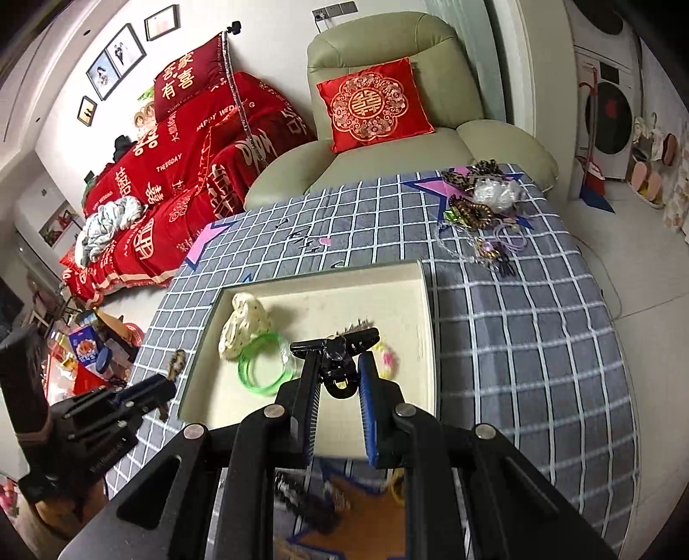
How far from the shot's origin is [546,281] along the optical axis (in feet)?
0.828

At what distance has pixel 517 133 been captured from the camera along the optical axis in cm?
54.8

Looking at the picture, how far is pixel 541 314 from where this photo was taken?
232 millimetres

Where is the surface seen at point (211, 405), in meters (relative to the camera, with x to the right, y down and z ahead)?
(-0.164, 0.145, 0.295)

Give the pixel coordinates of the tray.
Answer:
(424,328)

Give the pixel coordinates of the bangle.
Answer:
(263, 368)

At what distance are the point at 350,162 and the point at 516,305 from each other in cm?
76.4

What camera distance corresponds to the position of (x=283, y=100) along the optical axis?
51.44 inches

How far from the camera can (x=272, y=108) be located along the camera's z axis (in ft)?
4.022

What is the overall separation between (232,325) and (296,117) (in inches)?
58.59

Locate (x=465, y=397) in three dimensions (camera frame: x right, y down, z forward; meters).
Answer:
(0.121, 0.098, 0.216)

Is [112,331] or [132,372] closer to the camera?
[132,372]

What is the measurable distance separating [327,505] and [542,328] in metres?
0.284

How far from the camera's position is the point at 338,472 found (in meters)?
0.210

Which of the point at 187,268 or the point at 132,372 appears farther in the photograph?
the point at 187,268

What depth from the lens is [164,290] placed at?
62.01 inches

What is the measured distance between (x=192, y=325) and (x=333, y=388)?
1.226 feet

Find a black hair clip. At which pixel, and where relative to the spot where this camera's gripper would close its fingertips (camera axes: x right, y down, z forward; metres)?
[336,345], offset (-0.002, -0.012, -0.002)

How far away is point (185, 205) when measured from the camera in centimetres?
111.9

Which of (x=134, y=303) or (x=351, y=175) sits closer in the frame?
(x=351, y=175)
